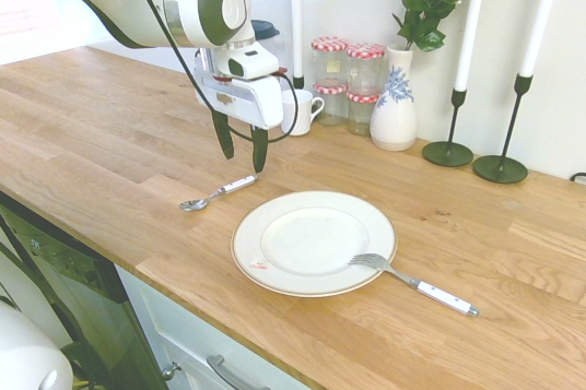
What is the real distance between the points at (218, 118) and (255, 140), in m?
0.10
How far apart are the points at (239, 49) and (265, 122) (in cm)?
11.2
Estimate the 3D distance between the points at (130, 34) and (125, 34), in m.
0.008
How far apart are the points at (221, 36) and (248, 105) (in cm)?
13.2
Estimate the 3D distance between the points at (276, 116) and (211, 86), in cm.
14.3
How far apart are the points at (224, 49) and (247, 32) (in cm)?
4.5
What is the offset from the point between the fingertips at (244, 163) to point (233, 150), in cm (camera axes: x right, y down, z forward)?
-2.5, -2.8, 1.9
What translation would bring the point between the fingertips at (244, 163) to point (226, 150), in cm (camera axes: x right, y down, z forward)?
-3.4, -2.6, 0.8
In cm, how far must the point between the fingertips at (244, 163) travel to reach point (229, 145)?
4.6
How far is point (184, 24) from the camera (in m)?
0.54
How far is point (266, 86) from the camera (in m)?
0.65
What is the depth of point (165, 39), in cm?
56.6
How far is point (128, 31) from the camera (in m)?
0.56
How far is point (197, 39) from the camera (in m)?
0.56
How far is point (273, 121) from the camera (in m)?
0.68
